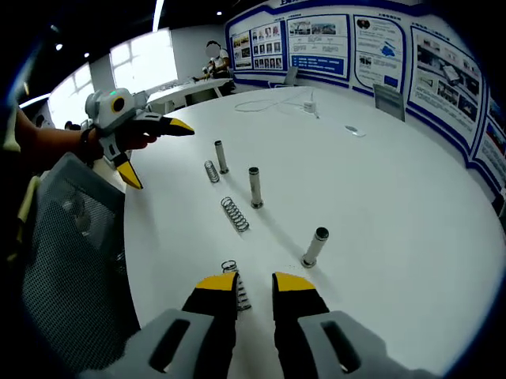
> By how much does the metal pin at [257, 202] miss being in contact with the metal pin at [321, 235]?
About 88 mm
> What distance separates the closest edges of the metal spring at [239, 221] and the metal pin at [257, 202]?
About 18 mm
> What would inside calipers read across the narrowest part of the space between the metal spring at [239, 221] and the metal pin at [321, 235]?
About 73 mm
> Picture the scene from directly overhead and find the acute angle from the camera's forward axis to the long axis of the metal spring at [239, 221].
About 26 degrees
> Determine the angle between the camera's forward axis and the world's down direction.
About 47 degrees
